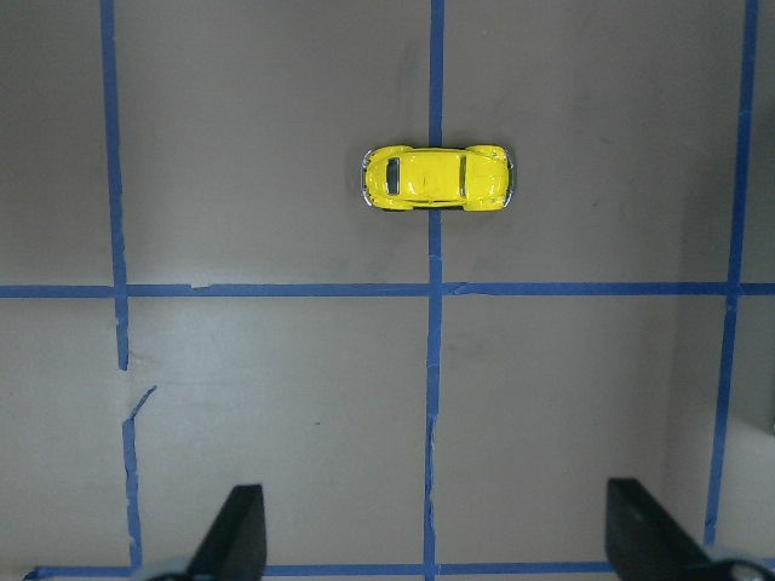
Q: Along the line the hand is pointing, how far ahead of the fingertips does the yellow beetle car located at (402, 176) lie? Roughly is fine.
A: 10in
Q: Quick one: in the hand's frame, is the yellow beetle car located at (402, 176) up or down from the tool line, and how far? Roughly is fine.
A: 4in up
